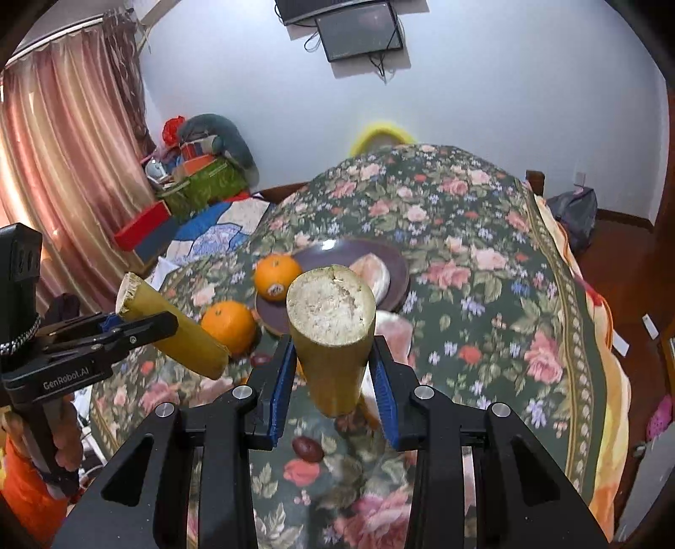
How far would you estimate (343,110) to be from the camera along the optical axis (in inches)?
48.35

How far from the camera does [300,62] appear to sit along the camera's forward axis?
1070mm

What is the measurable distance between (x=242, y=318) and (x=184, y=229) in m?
0.92

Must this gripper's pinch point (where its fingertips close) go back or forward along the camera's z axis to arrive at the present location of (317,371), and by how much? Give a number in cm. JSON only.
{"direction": "back", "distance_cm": 2.6}

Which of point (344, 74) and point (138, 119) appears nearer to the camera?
point (344, 74)

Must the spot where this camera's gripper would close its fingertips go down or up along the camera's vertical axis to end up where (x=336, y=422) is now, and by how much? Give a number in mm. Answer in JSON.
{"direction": "down", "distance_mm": 84}

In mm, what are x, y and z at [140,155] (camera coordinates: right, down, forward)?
(-1455, -956, 1445)

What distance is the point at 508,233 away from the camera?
339 mm

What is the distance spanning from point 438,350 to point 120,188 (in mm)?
1956

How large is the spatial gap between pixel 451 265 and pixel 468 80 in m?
1.25

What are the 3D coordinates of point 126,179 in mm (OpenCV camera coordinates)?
(-1388, -685, 1284)

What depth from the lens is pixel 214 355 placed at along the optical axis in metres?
0.20

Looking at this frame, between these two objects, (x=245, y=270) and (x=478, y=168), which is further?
(x=478, y=168)

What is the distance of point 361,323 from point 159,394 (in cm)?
29.0

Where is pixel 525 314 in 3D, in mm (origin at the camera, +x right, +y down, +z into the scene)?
(218, 38, 230)

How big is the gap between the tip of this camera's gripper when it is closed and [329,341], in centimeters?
4.6

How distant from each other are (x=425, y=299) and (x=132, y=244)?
45.48 inches

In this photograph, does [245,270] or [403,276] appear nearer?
[403,276]

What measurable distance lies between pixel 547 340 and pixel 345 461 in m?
0.23

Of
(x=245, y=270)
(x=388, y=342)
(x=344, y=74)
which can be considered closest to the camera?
(x=388, y=342)

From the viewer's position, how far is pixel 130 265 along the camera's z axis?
969 millimetres

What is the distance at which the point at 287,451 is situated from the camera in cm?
18.5

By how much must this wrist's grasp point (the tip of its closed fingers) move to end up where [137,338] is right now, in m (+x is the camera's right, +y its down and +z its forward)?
(-0.127, 0.002, 0.004)

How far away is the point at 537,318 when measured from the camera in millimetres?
220

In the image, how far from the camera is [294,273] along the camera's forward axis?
31.7 centimetres

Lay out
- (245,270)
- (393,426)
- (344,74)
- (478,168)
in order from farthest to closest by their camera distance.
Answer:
(344,74) → (478,168) → (245,270) → (393,426)

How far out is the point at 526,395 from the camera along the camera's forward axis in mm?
173
